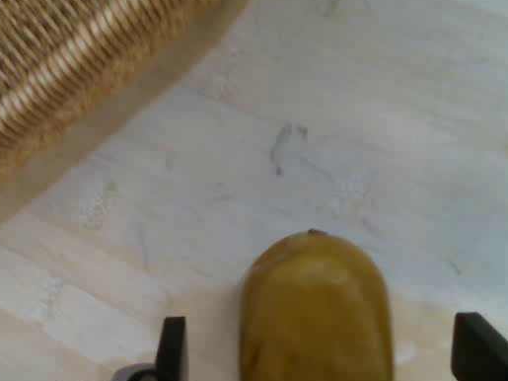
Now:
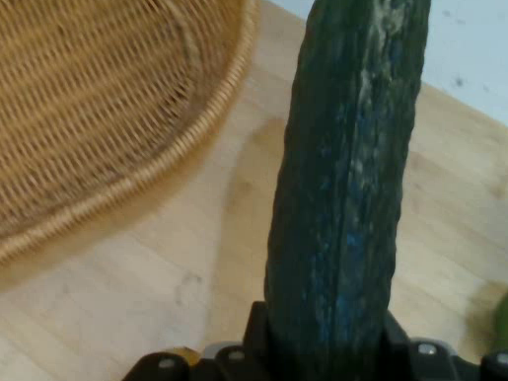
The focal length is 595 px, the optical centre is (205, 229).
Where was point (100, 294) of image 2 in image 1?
[160, 183]
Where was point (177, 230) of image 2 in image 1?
[254, 66]
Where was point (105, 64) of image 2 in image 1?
out of view
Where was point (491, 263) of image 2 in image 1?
out of view
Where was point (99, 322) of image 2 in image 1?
[168, 222]
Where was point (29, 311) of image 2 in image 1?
[67, 225]
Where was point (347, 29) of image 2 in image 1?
out of view
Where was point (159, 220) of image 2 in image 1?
[224, 57]
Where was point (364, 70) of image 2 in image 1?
out of view
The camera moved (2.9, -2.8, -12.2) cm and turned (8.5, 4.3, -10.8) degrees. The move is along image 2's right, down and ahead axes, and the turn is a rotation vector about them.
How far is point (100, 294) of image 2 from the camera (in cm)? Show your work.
Same point in image 1: (160, 183)
Lens distortion: small
Corrected for the turn = (160, 183) rotated by (-8.5, -4.3, 10.8) degrees = (116, 259)
Disparity in y = 259 - 294 = -35 px
Pixels from centre = 259 - 229 = 30 px
Depth = (focal length * move down - pixels from centre * move ahead) / disparity = (595 * (-2.8) - 30 * (-12.2)) / (-35) = (-1666 - (-366)) / (-35) = -1300 / (-35) = 37.1 cm
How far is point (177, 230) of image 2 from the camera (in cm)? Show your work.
Same point in image 1: (254, 66)
Lens distortion: small
Corrected for the turn = (254, 66) rotated by (-8.5, -4.3, 10.8) degrees = (229, 165)
Disparity in y = 165 - 230 = -65 px
Pixels from centre = 165 - 229 = -64 px
Depth = (focal length * move down - pixels from centre * move ahead) / disparity = (595 * (-2.8) - (-64) * (-12.2)) / (-65) = (-1666 - 780.8) / (-65) = -2446.8 / (-65) = 37.6 cm
